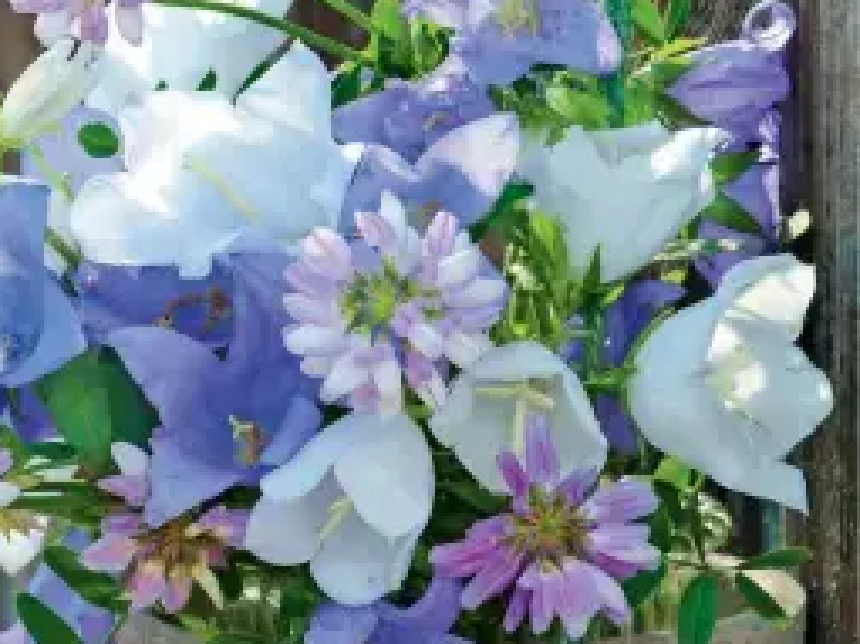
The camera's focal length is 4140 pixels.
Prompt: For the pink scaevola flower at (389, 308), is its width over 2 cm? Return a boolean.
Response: True

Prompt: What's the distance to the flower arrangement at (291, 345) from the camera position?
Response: About 64.8 cm.

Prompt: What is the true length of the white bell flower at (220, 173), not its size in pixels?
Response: About 4.6 cm.

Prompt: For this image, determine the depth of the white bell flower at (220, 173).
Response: About 68.2 cm.

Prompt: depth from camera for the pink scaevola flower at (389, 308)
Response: About 65.1 cm.

